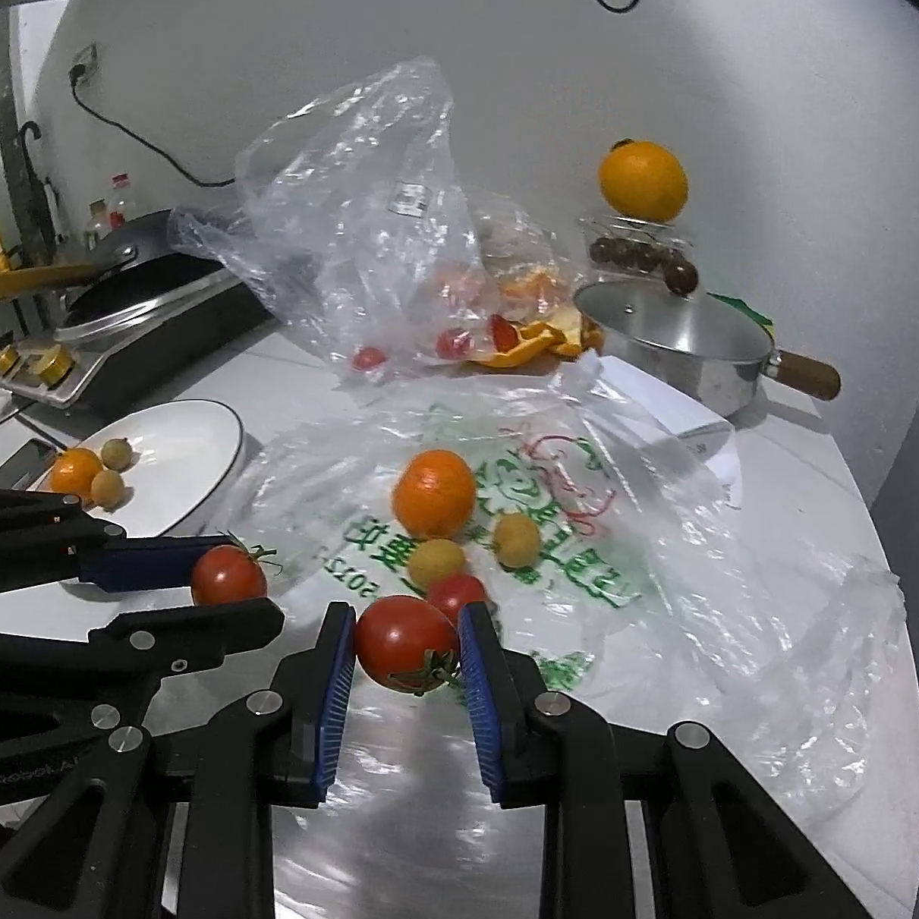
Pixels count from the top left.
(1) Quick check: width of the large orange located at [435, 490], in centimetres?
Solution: In reality, the large orange located at [435, 490] is 3.8 cm wide.
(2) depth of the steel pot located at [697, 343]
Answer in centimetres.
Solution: Seen from the camera, the steel pot located at [697, 343] lies at a depth of 28.8 cm.
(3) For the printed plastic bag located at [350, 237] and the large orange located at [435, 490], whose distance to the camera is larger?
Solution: Of the printed plastic bag located at [350, 237] and the large orange located at [435, 490], the camera is farther from the printed plastic bag.
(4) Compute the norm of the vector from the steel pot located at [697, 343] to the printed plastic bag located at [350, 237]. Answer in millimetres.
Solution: The steel pot located at [697, 343] and the printed plastic bag located at [350, 237] sit about 286 mm from each other.
